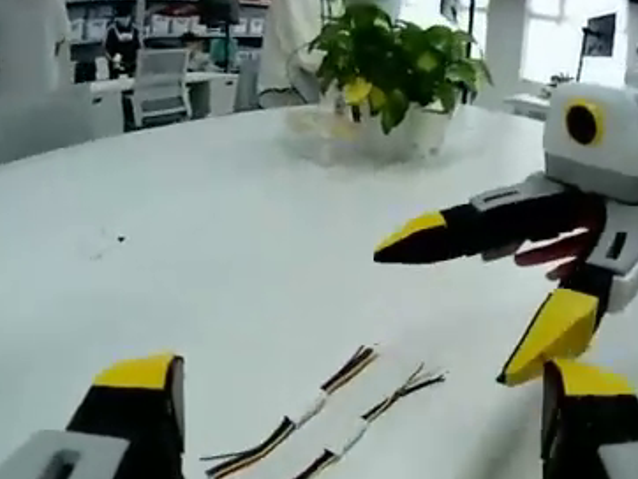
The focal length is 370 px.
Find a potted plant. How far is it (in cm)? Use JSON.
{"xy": [402, 74], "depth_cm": 70.3}
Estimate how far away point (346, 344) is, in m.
0.284
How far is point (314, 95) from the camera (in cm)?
148.5
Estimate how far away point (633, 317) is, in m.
0.319
